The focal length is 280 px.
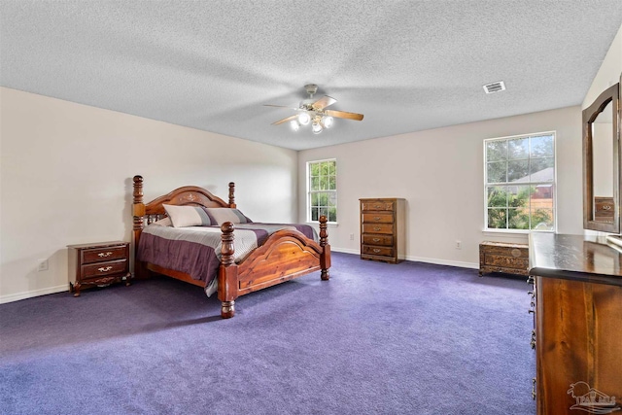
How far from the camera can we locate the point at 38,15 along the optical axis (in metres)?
1.90

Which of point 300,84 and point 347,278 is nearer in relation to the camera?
point 300,84

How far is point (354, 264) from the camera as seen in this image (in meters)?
4.84

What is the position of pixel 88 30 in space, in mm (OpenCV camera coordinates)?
(-1654, -1317, 2078)

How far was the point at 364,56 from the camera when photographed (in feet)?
7.94

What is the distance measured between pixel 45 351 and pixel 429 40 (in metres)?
3.73

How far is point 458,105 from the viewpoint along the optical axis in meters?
3.67

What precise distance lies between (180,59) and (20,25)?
1043 millimetres

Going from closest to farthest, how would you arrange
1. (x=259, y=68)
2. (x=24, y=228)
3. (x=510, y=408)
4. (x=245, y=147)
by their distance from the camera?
(x=510, y=408)
(x=259, y=68)
(x=24, y=228)
(x=245, y=147)

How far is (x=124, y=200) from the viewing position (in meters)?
4.04

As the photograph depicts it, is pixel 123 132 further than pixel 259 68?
Yes

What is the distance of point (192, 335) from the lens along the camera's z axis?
229 centimetres

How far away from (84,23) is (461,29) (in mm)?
2741

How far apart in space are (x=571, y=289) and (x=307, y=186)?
233 inches

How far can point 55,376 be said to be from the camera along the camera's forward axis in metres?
1.74

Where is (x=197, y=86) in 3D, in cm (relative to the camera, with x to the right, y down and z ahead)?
(-125, -134, 309)

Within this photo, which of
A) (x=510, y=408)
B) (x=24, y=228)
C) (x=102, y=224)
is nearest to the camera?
(x=510, y=408)

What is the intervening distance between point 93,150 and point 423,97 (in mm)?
4343

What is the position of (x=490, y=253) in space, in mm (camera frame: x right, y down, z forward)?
(2562, 653, 3986)

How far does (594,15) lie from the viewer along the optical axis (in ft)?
6.23

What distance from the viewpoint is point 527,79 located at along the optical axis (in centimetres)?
289

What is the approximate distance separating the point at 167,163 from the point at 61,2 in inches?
113
